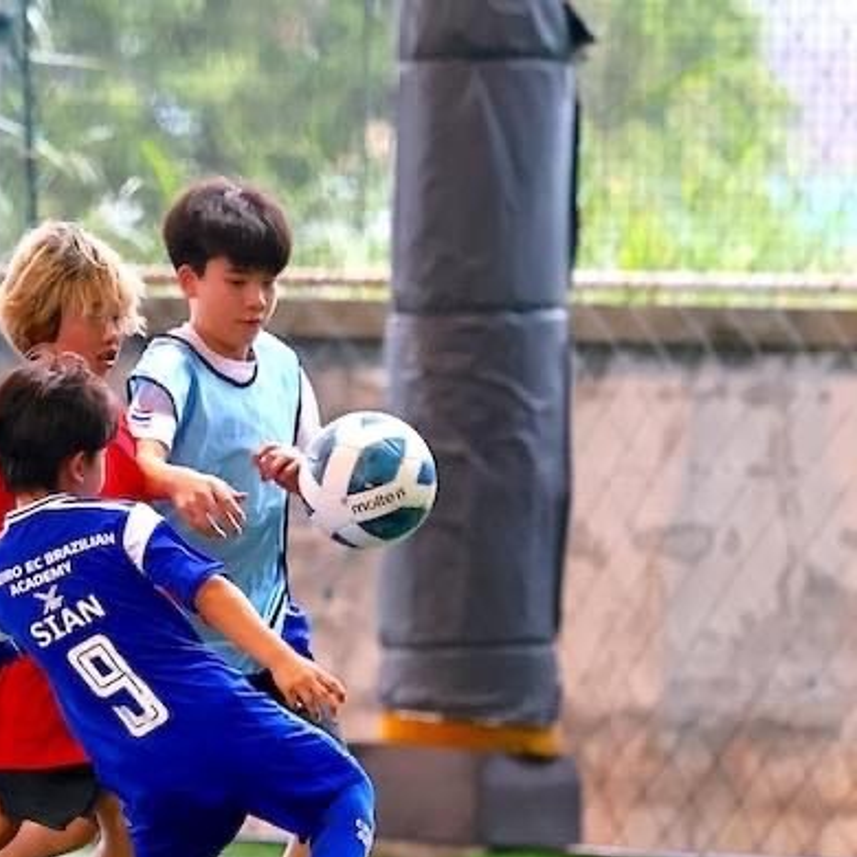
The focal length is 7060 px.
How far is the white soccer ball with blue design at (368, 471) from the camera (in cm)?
1157.0
